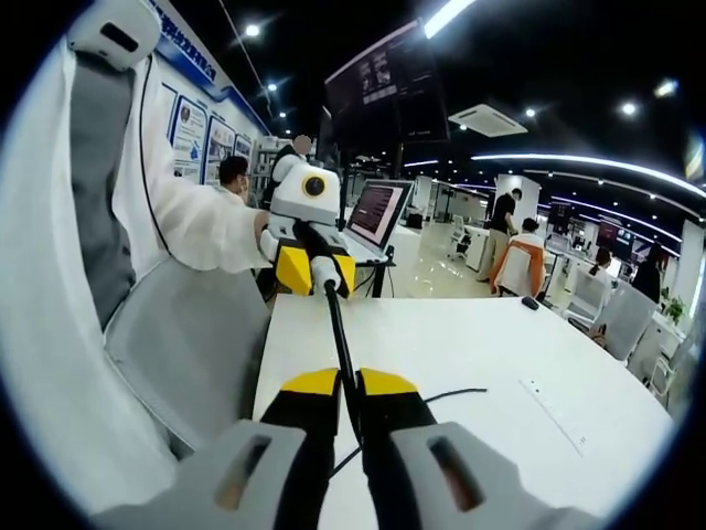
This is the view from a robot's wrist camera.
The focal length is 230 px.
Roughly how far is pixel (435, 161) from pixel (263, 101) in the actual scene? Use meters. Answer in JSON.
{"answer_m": 4.23}
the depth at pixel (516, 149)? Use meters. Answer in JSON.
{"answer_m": 3.48}
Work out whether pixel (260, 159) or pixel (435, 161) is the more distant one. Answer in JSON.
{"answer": "pixel (435, 161)"}
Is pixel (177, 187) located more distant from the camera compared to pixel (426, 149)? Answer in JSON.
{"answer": false}
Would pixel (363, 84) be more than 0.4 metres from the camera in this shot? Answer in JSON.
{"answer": true}
